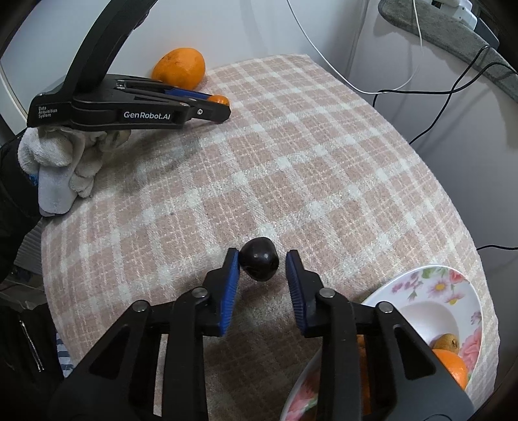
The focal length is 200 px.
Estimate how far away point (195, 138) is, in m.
0.17
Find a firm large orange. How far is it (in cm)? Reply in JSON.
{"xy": [182, 67], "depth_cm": 18.2}
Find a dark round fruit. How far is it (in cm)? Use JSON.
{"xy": [258, 255], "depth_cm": 10.9}
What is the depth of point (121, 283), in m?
0.11
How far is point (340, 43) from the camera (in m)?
0.29
